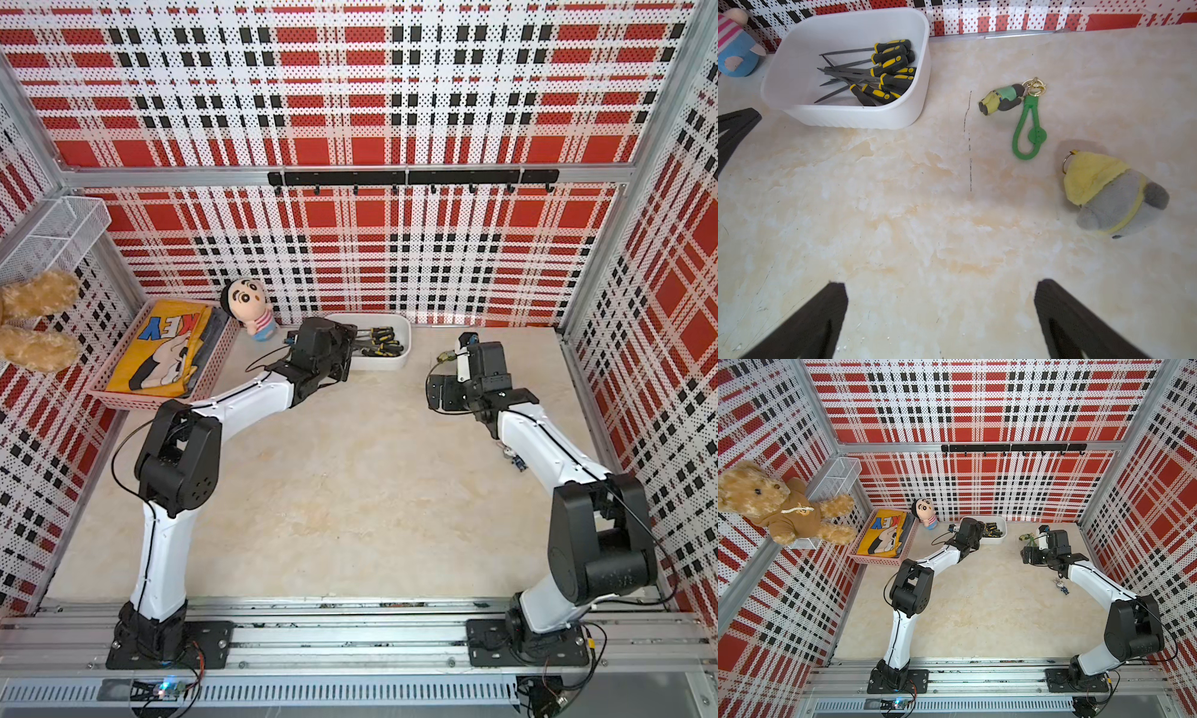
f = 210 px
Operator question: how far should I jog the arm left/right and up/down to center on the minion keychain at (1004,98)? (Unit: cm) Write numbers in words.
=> right: eight centimetres; up: six centimetres
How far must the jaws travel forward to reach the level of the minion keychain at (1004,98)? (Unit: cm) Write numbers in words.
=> twenty-two centimetres
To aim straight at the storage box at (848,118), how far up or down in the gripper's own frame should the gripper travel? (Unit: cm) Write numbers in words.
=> up: three centimetres
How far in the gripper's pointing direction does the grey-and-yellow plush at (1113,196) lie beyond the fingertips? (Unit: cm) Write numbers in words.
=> ten centimetres
